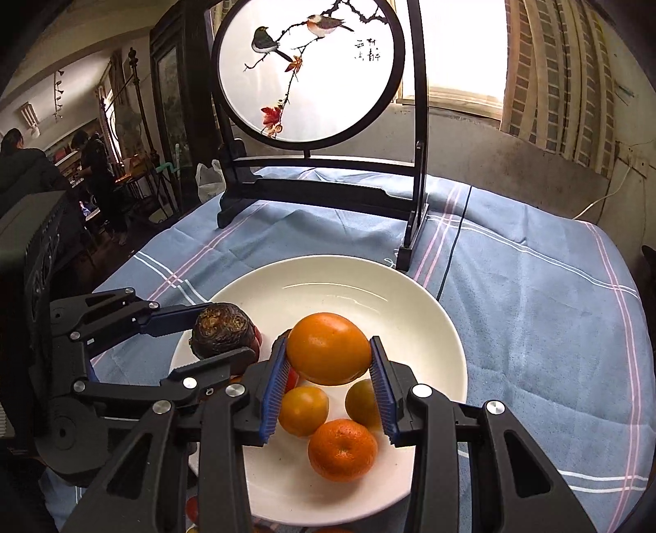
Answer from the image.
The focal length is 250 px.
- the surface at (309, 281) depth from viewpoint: 27.7 centimetres
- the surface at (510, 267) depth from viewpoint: 28.2 centimetres
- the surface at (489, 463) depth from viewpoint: 4.5 centimetres
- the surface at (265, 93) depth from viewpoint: 29.2 centimetres
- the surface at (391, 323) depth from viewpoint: 23.4 centimetres
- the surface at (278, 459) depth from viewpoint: 15.4 centimetres
